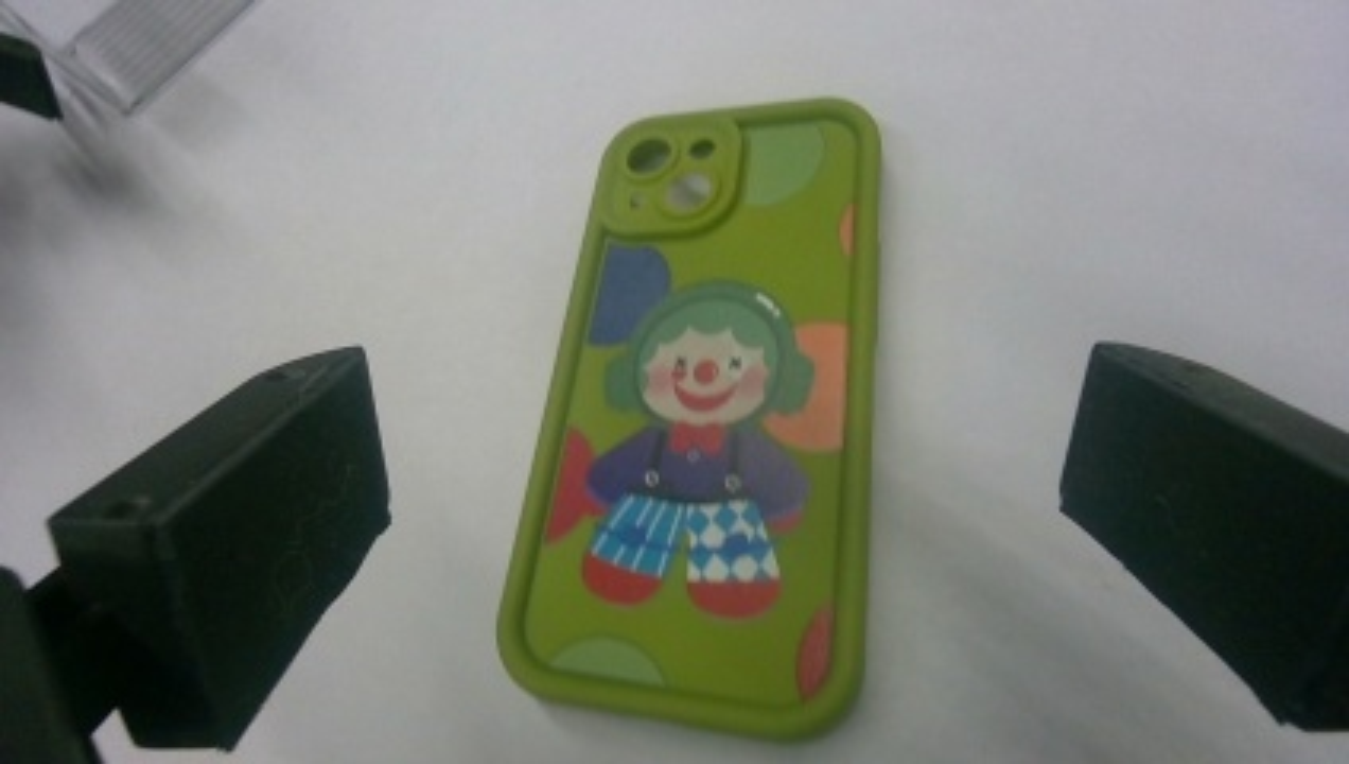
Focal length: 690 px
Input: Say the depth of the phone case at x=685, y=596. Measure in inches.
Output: 5.4 inches
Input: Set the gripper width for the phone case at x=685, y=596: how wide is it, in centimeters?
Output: 7.4 centimeters
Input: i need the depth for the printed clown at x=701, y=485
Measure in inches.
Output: 5.8 inches
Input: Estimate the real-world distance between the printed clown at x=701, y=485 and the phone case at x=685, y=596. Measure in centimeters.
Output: 2.3 centimeters
